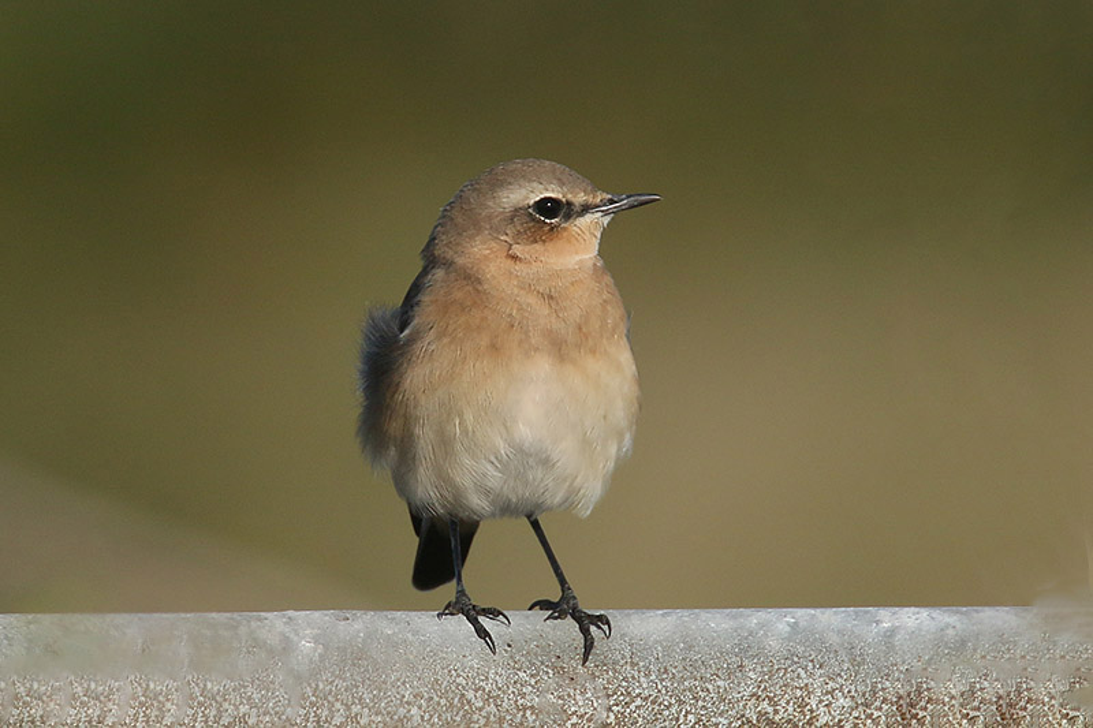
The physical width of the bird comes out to 68 mm.
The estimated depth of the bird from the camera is 444 mm.
